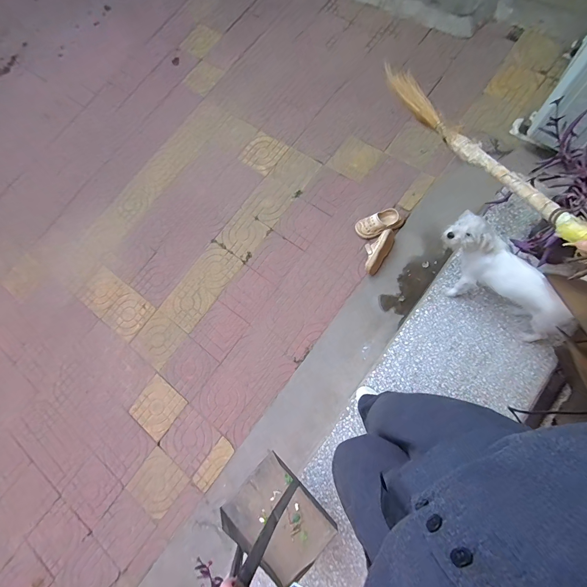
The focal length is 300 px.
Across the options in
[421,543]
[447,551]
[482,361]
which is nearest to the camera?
[447,551]

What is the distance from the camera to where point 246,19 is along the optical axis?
215.5 cm

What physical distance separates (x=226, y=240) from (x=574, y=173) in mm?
1541

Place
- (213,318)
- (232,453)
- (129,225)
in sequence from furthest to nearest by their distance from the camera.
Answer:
(129,225) → (213,318) → (232,453)

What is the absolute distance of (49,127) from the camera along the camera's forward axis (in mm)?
2162

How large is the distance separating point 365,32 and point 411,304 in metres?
1.797

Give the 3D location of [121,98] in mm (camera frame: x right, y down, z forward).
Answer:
(-1157, -1315, 2115)

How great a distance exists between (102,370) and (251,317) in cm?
88.5

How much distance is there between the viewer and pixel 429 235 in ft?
4.811

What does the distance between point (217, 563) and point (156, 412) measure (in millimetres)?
721

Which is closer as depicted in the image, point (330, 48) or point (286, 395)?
point (286, 395)

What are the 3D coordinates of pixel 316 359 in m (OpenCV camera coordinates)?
(0.116, 0.330, 1.472)

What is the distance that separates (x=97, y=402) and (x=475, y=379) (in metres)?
1.856

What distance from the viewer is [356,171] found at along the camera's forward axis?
5.667 ft

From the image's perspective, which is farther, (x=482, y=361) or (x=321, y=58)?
(x=321, y=58)

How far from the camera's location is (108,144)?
2.067 metres

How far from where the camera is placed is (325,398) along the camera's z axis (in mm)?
1416

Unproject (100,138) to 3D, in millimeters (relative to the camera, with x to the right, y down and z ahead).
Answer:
(-1272, -1020, 2072)

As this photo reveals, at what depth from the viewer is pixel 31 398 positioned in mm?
1714

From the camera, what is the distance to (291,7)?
2.125 m

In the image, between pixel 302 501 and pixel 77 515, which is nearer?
pixel 302 501

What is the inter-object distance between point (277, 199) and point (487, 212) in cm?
107.8

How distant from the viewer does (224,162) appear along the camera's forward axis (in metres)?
1.906
